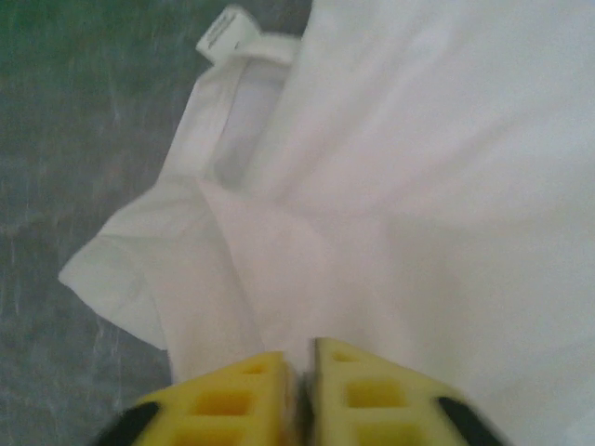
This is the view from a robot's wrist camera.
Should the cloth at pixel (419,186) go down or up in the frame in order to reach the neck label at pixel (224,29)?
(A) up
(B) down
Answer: (A) up
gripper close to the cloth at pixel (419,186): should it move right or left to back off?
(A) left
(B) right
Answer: (A) left
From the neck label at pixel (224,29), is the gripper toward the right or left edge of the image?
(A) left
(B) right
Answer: (B) right
